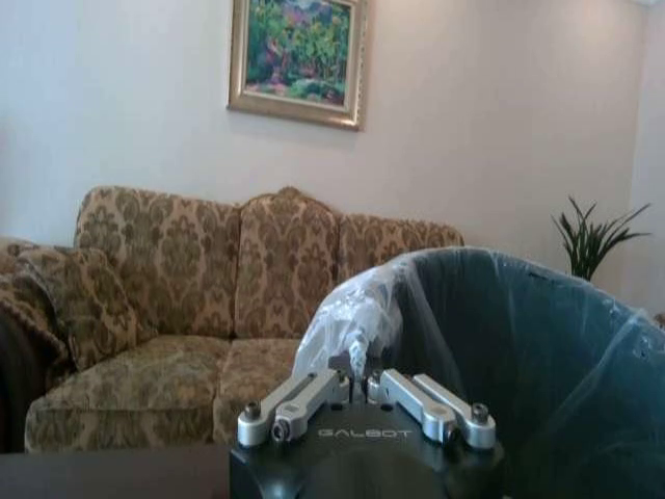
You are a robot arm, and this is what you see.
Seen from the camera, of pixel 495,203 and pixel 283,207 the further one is pixel 495,203.
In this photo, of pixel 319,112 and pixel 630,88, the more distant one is pixel 630,88.
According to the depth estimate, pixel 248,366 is 1.32 metres from the camera.
